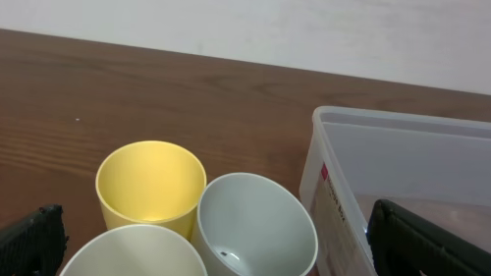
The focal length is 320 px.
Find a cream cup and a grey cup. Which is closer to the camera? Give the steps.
Cream cup: at (136, 257), depth ~ 19.0 cm
Grey cup: at (255, 225), depth ~ 24.7 cm
Depths: 19.0 < 24.7
Answer: cream cup
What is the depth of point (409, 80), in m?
0.595
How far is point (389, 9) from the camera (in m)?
0.531
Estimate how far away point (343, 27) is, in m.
0.554
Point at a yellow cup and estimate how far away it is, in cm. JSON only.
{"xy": [149, 186], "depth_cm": 26.6}
